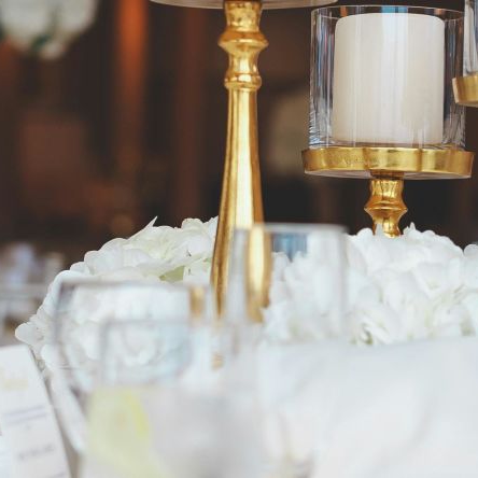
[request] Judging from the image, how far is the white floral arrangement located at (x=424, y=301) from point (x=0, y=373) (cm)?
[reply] approx. 30.0 centimetres
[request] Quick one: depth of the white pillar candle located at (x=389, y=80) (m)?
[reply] approx. 1.815 metres
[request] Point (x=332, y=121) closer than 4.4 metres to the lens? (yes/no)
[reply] yes
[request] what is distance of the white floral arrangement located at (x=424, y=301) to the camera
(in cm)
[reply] approx. 160.7 centimetres
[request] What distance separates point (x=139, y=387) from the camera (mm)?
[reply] approx. 1322 millimetres
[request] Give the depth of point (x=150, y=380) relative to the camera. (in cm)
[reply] approx. 131.7 centimetres
